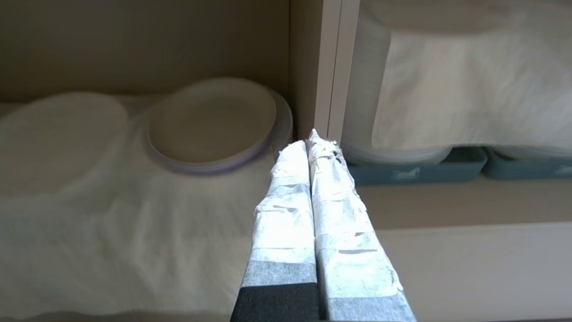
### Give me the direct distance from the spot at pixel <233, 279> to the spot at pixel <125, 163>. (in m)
0.227 metres

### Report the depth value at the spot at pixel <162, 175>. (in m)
0.453 metres

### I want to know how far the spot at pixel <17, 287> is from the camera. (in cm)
49.5 centimetres

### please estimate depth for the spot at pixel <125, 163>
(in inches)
18.6 inches

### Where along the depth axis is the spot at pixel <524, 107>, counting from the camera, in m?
0.446 metres

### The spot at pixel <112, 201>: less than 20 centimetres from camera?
nope

